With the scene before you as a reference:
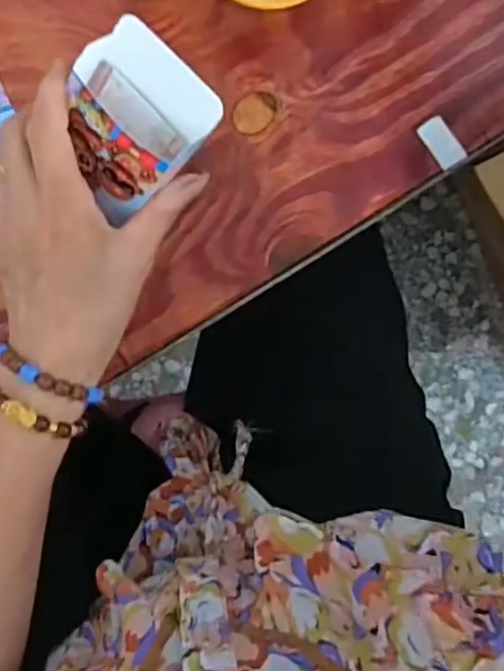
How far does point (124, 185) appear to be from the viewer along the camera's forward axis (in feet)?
1.00

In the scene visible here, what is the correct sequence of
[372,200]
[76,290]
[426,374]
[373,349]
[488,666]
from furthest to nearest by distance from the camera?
[426,374] > [373,349] > [372,200] > [76,290] > [488,666]

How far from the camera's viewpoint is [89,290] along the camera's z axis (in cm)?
29.5

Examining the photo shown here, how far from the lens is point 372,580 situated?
0.33 m

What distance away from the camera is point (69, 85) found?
0.925 feet

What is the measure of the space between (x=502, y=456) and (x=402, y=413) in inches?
25.27

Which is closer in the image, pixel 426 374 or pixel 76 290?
pixel 76 290

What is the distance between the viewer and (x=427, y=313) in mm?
1074

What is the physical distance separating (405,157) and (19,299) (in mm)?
250

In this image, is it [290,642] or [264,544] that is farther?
[264,544]

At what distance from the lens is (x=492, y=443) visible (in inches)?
43.77

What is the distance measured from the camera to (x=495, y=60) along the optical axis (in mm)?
399

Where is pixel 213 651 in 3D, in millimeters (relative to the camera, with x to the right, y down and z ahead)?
(-20, 137, 307)

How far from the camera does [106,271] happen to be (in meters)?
0.30

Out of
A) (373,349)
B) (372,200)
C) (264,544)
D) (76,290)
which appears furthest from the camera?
(373,349)

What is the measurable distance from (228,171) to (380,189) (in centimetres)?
9.6

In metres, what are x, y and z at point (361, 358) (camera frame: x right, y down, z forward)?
(0.086, 0.014, 0.546)

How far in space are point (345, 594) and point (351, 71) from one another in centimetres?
28.8

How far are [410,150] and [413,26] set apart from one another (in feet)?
0.25

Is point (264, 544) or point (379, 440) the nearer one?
point (264, 544)

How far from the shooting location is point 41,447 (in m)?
0.31

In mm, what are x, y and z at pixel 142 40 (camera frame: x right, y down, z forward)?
(-49, -134, 267)

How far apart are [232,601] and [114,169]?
0.22m
